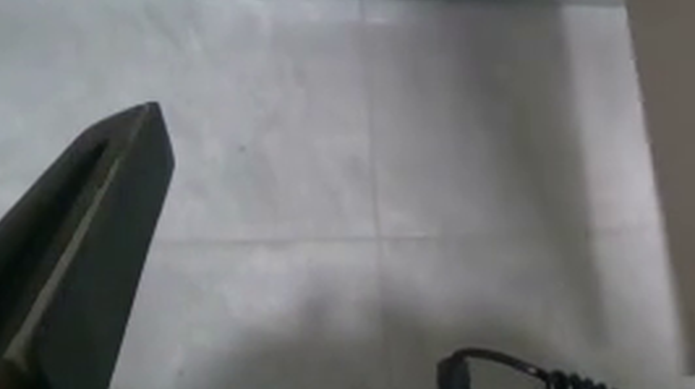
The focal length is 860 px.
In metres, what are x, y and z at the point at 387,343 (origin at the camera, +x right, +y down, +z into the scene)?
(0.038, 0.138, 0.797)

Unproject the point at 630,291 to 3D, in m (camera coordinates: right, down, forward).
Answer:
(0.291, 0.100, 0.858)

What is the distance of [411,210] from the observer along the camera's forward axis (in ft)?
2.748

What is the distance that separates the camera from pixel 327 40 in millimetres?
872

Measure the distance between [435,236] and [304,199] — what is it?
0.433ft

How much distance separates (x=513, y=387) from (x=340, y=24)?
1.314ft

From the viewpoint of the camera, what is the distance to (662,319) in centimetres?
85.4

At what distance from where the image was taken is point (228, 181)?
0.812m

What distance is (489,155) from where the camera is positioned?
0.870m

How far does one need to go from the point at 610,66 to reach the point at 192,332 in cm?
52.8

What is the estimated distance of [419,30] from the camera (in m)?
0.894

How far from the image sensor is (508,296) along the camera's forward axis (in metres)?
0.832

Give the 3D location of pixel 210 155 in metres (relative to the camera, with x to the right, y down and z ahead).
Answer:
(-0.128, -0.037, 0.817)

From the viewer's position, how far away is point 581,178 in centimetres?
88.2

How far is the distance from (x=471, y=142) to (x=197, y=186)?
277 mm

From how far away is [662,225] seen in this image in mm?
882

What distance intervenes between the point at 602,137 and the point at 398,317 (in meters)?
0.303
